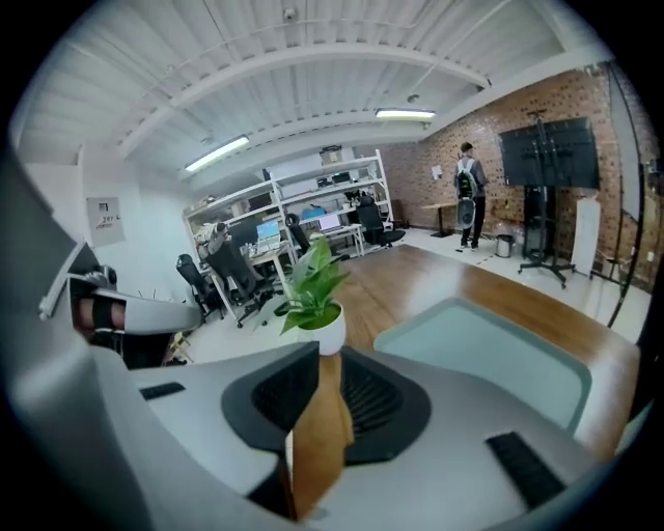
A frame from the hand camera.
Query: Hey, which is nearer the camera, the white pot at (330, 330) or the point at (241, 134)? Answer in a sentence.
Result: Measured from the camera, the closer of the white pot at (330, 330) and the point at (241, 134) is the white pot at (330, 330).
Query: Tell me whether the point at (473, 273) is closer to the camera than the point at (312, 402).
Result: no
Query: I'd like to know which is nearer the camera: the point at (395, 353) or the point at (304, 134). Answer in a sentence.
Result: Comparing how far the point at (395, 353) and the point at (304, 134) are from the camera, the nearer is the point at (395, 353).
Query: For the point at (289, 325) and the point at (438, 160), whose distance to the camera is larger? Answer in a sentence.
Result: Between the point at (289, 325) and the point at (438, 160), the object deeper in the scene is the point at (438, 160).
